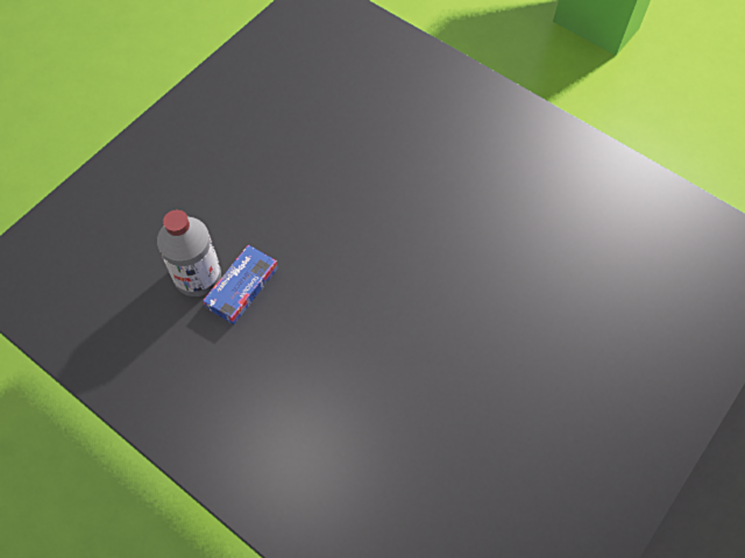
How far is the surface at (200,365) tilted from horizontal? around 0 deg
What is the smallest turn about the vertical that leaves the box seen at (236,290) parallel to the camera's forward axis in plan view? around 32 deg
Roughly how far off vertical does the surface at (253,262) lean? around 90 deg
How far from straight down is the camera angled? around 28 deg
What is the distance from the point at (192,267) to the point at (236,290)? around 7 centimetres
